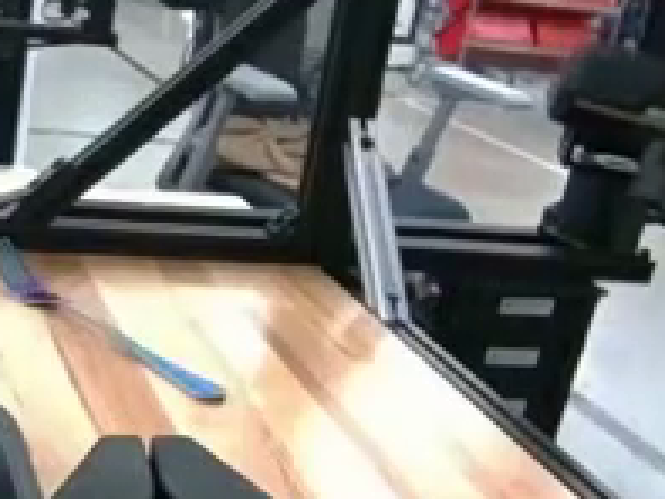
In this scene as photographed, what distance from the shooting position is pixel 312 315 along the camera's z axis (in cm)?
72.1

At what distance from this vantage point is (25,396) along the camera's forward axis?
53.0 cm

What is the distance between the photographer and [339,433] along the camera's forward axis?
1.856ft

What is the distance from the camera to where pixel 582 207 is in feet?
2.917

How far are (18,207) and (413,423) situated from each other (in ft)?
1.026

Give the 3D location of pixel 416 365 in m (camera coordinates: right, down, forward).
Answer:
(0.046, 0.070, 0.679)

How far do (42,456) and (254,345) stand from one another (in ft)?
0.665

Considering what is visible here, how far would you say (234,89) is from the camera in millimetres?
2052

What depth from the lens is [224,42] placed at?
0.756 metres

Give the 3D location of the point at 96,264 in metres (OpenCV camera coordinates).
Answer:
(-0.161, 0.010, 0.735)

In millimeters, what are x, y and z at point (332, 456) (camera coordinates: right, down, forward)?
(-2, 100, 540)

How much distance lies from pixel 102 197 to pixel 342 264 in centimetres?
18.2

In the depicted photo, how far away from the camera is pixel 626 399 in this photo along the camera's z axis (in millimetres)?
2785

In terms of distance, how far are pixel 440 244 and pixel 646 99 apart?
16.4cm

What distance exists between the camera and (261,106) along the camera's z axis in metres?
2.087

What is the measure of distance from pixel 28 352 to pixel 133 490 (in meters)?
0.515

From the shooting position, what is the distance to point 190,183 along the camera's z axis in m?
2.172
